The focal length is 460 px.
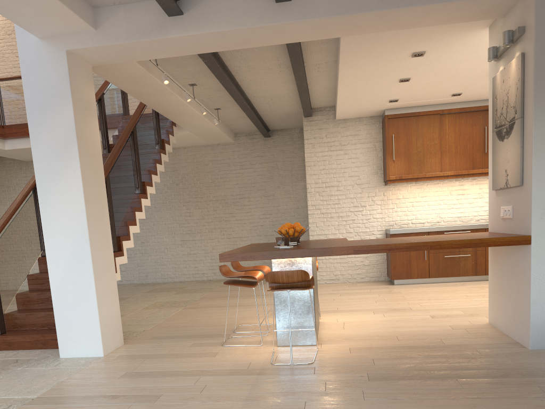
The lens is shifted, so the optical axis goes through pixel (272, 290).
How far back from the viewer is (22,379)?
3.85m

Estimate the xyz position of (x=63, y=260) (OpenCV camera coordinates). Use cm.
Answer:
(-194, -28, 431)

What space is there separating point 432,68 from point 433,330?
10.3 feet

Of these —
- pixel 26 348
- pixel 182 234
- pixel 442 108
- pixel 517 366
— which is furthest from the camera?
pixel 182 234

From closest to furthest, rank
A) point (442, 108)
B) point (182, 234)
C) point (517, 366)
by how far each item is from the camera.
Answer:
point (517, 366)
point (442, 108)
point (182, 234)

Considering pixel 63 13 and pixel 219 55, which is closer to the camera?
pixel 63 13

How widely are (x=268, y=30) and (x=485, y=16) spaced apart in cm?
182

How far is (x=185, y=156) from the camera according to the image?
9858 millimetres

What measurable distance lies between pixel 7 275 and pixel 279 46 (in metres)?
3.91

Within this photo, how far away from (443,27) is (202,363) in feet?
12.3

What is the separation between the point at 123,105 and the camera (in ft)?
27.4

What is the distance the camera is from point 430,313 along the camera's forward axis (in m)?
5.31

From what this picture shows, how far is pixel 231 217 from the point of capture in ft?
32.6

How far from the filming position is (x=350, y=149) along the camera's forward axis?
26.1 ft

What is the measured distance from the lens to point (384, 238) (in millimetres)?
4609

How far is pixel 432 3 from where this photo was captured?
11.8 feet

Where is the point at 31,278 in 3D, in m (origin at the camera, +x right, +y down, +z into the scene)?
(-2.89, -0.15, 5.57)

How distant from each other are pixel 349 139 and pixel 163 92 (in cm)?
340

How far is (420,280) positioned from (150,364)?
506 cm

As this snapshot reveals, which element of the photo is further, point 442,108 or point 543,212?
point 442,108

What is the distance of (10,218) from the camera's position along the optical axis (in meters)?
5.18

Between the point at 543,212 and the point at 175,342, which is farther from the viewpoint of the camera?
the point at 175,342

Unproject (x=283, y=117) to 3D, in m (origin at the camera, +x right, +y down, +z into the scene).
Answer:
(0.21, -3.18, 8.53)
